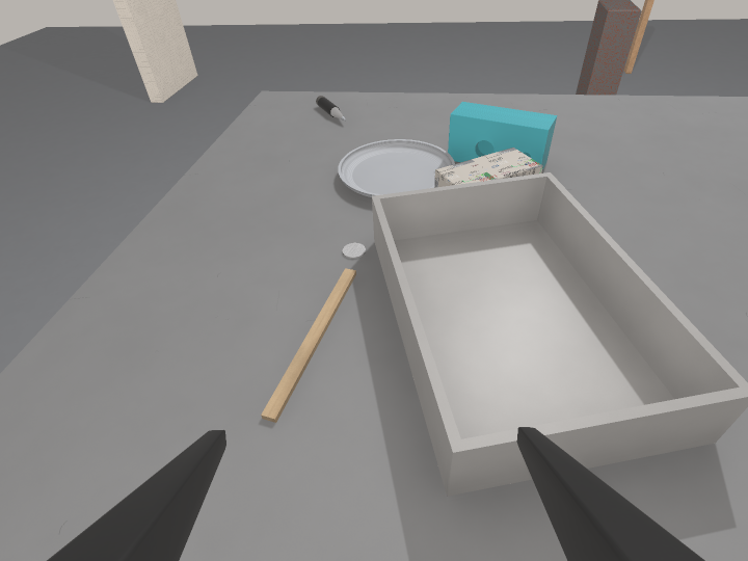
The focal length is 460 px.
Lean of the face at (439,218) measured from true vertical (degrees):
0
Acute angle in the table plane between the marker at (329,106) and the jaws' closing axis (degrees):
62
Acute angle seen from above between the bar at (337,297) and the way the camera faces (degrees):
21
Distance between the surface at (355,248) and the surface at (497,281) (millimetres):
132
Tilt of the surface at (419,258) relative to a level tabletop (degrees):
0
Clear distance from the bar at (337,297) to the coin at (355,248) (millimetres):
19
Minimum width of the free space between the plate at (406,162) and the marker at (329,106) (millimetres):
92
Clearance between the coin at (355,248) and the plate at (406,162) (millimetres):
69
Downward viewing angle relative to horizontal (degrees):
42
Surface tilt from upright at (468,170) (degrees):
90
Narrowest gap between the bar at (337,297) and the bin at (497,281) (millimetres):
23
